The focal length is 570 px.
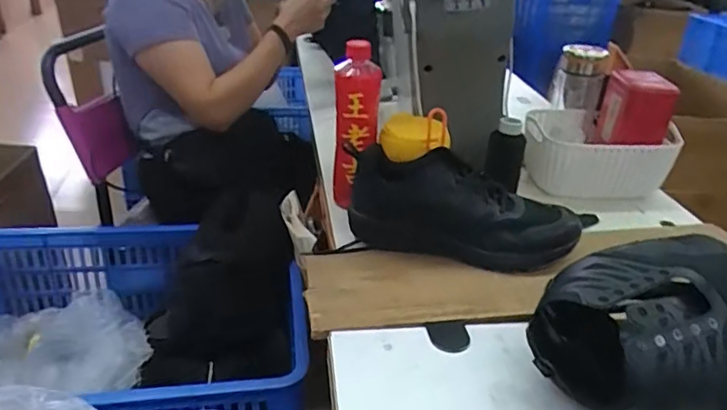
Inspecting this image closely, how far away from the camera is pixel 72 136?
3.492ft

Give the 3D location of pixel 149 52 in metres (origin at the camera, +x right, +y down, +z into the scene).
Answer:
(-0.356, -0.253, 0.952)

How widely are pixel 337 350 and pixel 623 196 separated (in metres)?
0.548

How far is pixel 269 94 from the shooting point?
6.825 ft

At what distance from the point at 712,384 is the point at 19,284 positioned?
1.064 m

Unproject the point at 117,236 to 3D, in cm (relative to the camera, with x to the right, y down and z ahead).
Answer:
(-44.6, 5.8, 103.9)

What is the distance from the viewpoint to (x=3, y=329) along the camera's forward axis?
102.6 centimetres

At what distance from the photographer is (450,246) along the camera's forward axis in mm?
694

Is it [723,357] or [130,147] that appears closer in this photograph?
[723,357]

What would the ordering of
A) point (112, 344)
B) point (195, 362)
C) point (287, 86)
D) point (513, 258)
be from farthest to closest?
point (287, 86)
point (112, 344)
point (195, 362)
point (513, 258)

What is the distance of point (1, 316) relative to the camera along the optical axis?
103.2cm

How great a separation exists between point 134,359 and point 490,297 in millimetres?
679

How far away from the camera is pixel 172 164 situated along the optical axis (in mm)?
1152

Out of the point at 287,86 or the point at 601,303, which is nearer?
the point at 601,303

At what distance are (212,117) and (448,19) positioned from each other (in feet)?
2.058

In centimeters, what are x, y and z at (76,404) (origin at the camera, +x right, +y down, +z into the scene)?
(-31.6, 21.9, 63.1)

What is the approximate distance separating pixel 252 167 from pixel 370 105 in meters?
0.501

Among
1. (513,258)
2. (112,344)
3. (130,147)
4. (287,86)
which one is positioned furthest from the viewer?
(287,86)

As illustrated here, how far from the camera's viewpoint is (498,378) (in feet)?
1.713

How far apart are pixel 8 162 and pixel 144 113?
37.0 centimetres

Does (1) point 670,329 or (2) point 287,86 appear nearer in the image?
(1) point 670,329

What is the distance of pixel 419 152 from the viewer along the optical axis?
752 mm

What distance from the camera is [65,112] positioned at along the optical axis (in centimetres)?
107.4
